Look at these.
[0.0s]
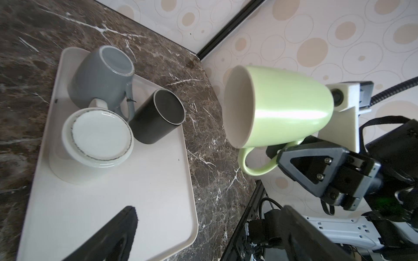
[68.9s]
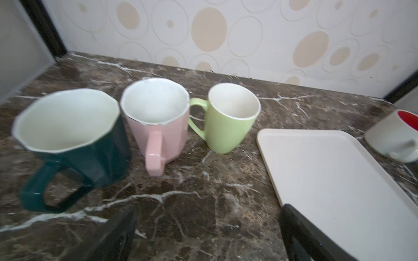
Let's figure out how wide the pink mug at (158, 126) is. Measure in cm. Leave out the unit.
7.4
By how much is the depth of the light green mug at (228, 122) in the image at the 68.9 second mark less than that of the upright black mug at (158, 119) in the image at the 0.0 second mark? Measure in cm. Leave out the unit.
6.7
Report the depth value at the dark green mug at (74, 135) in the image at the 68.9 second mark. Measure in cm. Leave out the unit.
18.9
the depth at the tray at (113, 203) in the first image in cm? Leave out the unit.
24.2
